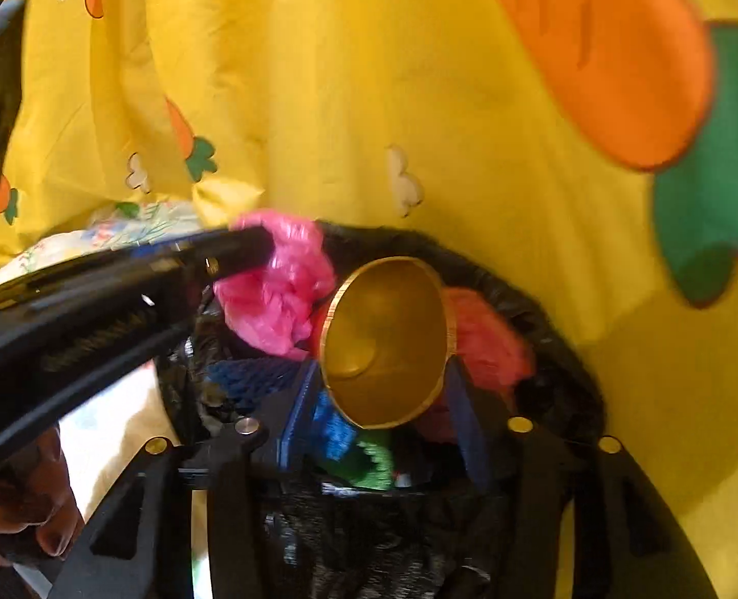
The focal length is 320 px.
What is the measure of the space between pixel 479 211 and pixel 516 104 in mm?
93

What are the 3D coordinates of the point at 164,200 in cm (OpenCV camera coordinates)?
(-30.9, -14.5, 38.6)

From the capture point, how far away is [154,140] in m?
0.331

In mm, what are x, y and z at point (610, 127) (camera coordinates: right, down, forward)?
(73, -52, 64)

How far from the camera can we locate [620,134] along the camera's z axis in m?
0.060

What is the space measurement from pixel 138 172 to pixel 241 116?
0.663 feet

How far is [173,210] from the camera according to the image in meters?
0.384

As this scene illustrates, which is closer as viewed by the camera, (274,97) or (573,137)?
(573,137)

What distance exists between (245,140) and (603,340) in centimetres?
36.4

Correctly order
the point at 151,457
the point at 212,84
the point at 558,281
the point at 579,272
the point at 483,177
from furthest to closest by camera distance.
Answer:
the point at 212,84 → the point at 483,177 → the point at 558,281 → the point at 579,272 → the point at 151,457

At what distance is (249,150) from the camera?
0.998 ft

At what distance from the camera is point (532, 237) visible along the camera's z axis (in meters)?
0.216

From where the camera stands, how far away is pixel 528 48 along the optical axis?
0.311ft

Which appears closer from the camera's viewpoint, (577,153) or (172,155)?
(577,153)

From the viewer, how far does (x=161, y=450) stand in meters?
0.065

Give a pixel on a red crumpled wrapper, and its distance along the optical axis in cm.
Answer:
(486, 337), 15.6 cm

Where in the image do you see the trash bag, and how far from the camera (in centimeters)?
[565,367], 15.3 centimeters

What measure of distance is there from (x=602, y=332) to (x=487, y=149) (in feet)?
0.499

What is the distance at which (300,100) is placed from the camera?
28.8 cm
